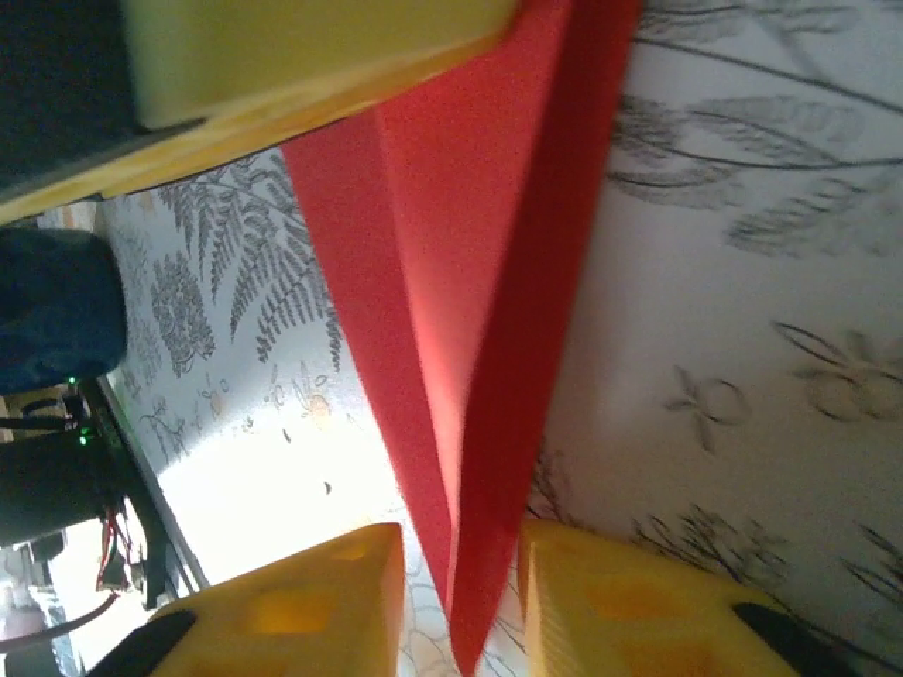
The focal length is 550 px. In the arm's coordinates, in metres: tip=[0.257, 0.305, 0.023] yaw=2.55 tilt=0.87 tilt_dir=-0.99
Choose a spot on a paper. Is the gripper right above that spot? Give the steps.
Paper: at (466, 354)
Spot straight below the gripper: (481, 538)
Error right in the picture ~ -0.002 m
Error up in the picture ~ 0.033 m
Picture right, in the arm's axes = (cos(yaw), sin(yaw)) = (cos(2.55), sin(2.55)) = (-0.830, 0.558)
Picture up, in the arm's axes = (-sin(yaw), cos(yaw)) = (-0.558, -0.830)
Move = error right * picture right + error up * picture up = -0.002 * (-0.830, 0.558) + 0.033 * (-0.558, -0.830) = (-0.017, -0.029) m
Goal = tip + move = (0.257, 0.305) + (-0.017, -0.029) = (0.240, 0.276) m
Length of the move = sqrt((-0.017)**2 + (-0.029)**2) = 0.034 m
Lined up (within 0.02 m)? 0.034 >= 0.02, so no
